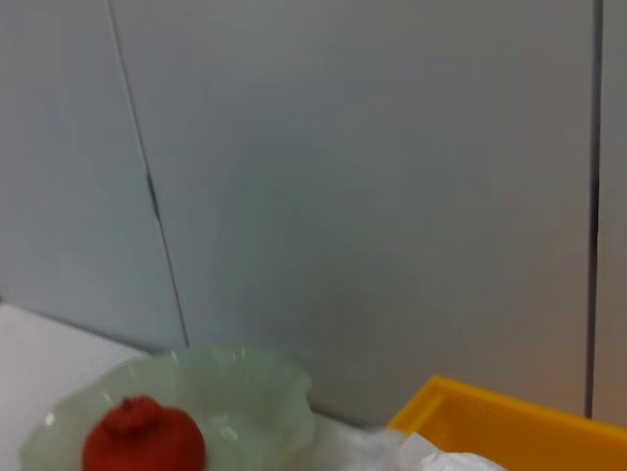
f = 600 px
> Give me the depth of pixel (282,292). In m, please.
0.505 metres
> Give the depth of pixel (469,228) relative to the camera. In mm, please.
380 millimetres
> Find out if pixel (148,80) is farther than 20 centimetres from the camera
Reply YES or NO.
YES
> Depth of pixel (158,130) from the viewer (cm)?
53.3 centimetres
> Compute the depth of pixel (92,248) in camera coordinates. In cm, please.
68.7 centimetres
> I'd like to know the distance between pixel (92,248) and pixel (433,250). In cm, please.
43.8 centimetres
